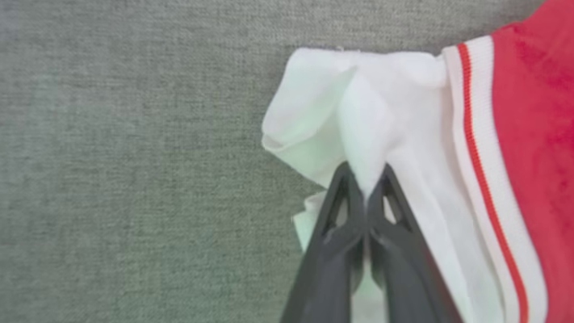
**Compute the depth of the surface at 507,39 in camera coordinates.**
Around 11cm.

